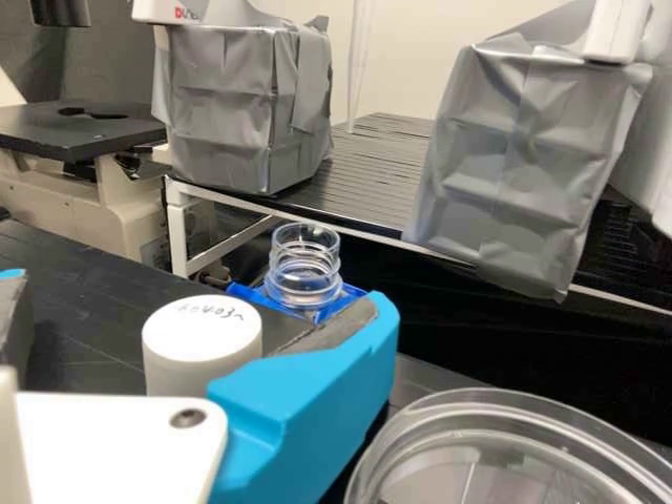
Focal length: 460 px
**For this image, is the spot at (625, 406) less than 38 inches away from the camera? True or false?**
true

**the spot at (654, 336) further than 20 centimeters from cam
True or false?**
true

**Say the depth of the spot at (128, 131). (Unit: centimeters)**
39.8 centimeters

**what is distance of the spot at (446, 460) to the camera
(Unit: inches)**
5.8 inches

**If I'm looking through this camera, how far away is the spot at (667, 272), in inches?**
11.1 inches

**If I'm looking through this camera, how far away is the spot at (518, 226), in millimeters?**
248 millimeters

